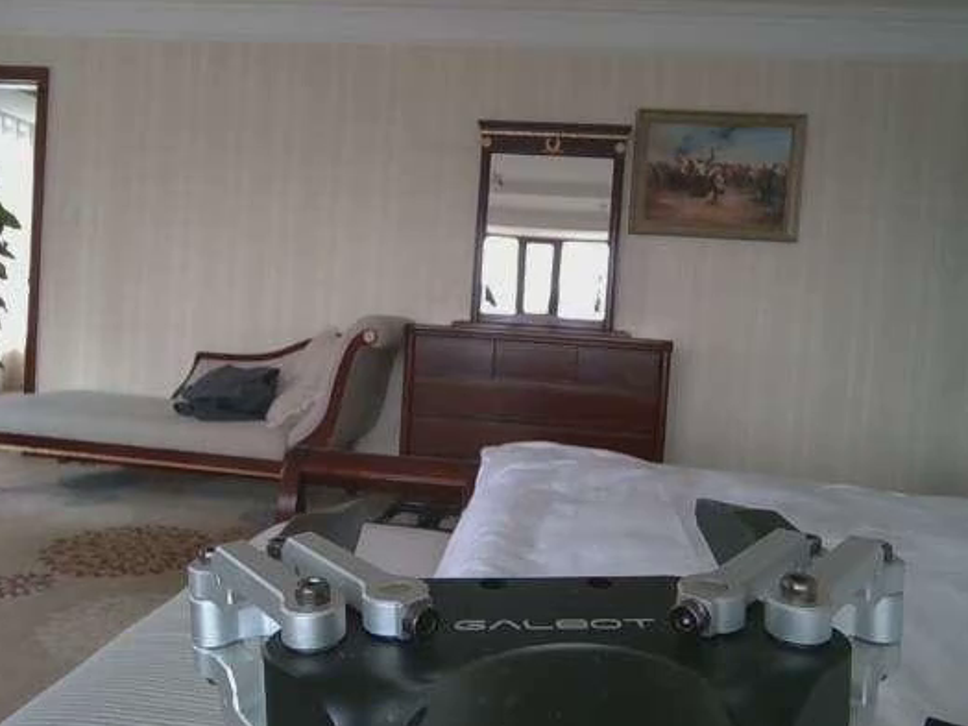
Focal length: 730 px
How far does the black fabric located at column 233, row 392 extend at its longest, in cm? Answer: ~45.1 centimeters.
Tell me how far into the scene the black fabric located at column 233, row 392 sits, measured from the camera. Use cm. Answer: ~324.6 centimeters.
